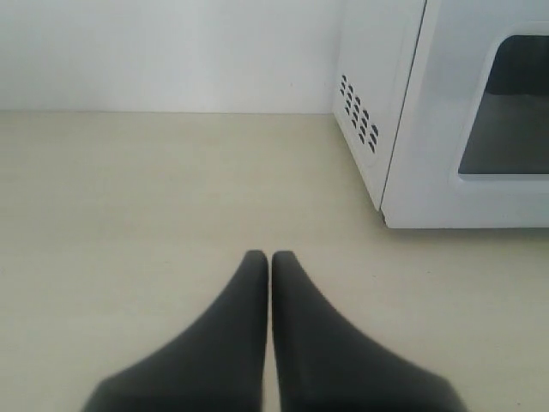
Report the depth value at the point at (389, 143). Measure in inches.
15.5 inches, roughly.
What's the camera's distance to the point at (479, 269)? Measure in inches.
I'd estimate 15.3 inches.
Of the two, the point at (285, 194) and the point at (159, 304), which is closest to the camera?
That would be the point at (159, 304).
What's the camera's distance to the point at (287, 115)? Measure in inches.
The camera is 26.7 inches from the point at (287, 115).
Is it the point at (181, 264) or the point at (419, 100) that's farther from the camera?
I'd go with the point at (181, 264).
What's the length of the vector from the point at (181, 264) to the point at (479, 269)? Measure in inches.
They're about 10.7 inches apart.
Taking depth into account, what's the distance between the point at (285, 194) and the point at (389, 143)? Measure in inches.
The distance is about 5.5 inches.
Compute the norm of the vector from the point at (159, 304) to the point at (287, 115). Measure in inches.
Around 16.1 inches, point to point.
